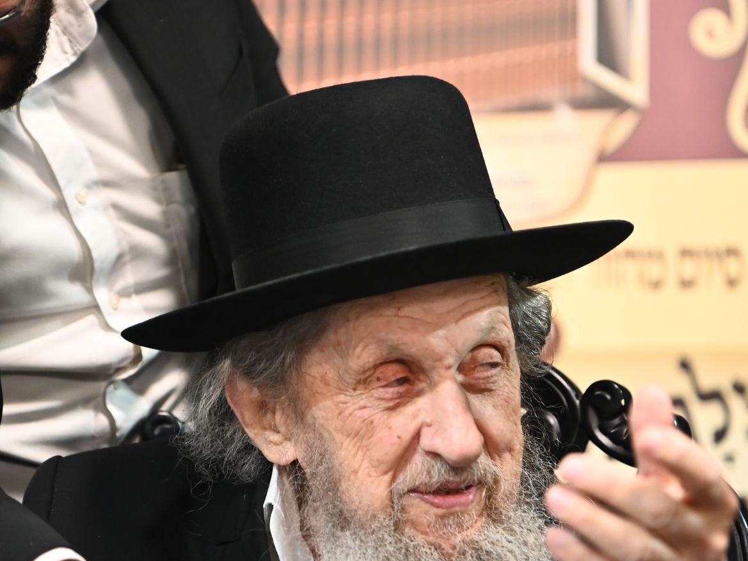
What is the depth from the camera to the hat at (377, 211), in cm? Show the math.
Edge pixels: (124, 331), (632, 226)
Real span parallel to the image plane ~ 33.7 cm
Span in pixels = sqrt((632 - 124)**2 + (331 - 226)**2) = 519 px
Focal length ~ 2610 px
Distance = focal length * real span / span in pixels = 2610 * 33.7 / 519 = 169.5 cm
